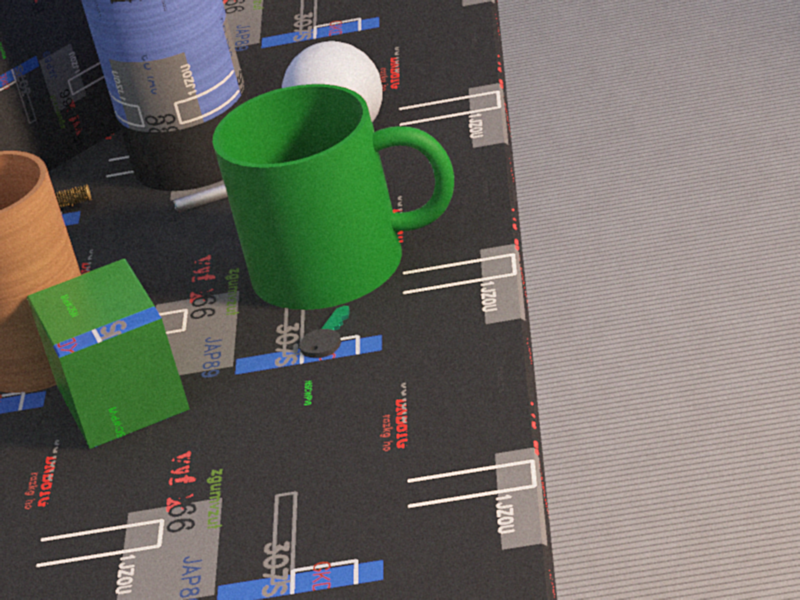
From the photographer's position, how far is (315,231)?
3.962ft

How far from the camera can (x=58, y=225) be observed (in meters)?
1.199

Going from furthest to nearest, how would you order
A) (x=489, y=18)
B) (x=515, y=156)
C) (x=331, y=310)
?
1. (x=515, y=156)
2. (x=489, y=18)
3. (x=331, y=310)

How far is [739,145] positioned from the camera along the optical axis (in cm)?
302.7

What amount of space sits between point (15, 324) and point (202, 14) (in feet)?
0.733

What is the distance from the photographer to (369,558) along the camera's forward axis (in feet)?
3.476

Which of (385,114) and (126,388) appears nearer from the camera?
(126,388)

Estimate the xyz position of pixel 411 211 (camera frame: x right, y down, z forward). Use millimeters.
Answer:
(6, -47, 1246)

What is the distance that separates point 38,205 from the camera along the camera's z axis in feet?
3.872

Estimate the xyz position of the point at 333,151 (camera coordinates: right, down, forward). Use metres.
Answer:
(-0.033, -0.075, 1.189)

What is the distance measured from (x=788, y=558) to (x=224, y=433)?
1.312 m

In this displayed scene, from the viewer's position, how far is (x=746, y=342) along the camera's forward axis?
105.42 inches

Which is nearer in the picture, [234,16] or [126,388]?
[126,388]

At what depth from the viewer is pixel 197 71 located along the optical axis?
4.349ft

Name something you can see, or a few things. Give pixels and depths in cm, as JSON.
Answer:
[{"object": "box", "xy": [108, 353], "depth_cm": 114.8}]

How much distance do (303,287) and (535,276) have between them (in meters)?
1.657

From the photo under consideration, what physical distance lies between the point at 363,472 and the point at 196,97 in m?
0.310

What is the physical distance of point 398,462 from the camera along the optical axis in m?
1.113
